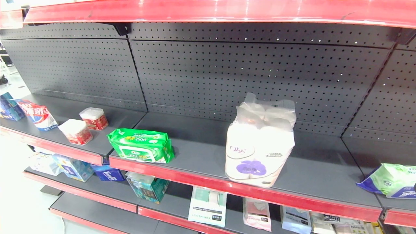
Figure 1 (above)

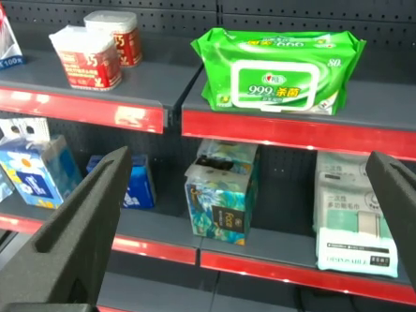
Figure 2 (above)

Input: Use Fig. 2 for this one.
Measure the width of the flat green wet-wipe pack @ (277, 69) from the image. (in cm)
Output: 10.9 cm
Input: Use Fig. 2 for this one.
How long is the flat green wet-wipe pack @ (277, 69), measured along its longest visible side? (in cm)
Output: 19.6 cm
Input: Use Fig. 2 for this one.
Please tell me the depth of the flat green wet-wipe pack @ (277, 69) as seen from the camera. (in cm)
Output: 40.2 cm
